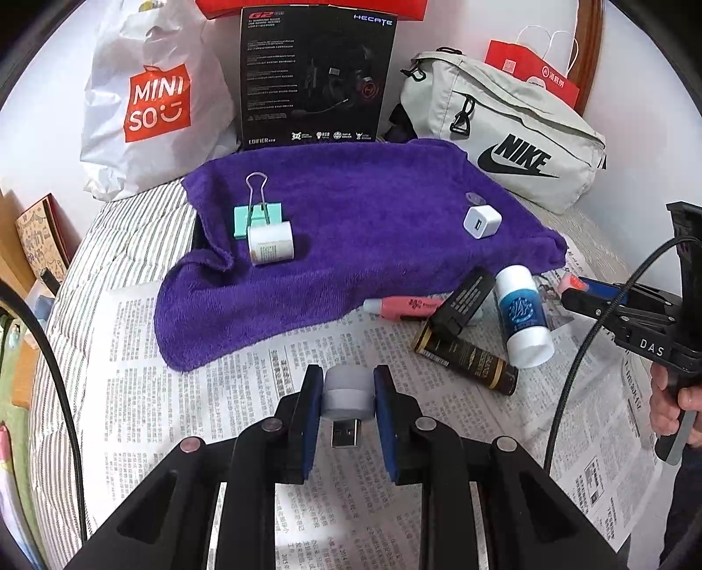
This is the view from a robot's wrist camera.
the white tape roll grasp width: 32mm
the teal binder clip located at <262, 214> to the newspaper sheet located at <349, 519> straight line: 224mm
nearer to lens (the teal binder clip / the small USB plug-in light located at <345, 430>): The small USB plug-in light
